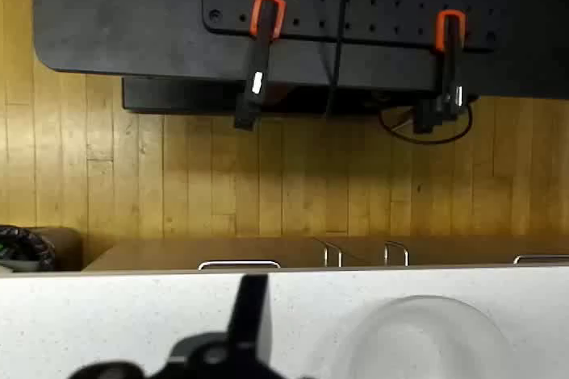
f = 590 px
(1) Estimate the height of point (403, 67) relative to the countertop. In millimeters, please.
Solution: 54 mm
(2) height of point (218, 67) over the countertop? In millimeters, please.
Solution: 52 mm
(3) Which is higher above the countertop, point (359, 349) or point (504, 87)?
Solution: point (504, 87)
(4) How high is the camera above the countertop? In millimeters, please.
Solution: 633 mm
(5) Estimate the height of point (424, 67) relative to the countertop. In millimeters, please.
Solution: 54 mm
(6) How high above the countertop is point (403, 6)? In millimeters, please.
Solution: 64 mm
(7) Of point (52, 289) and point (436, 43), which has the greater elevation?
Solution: point (436, 43)
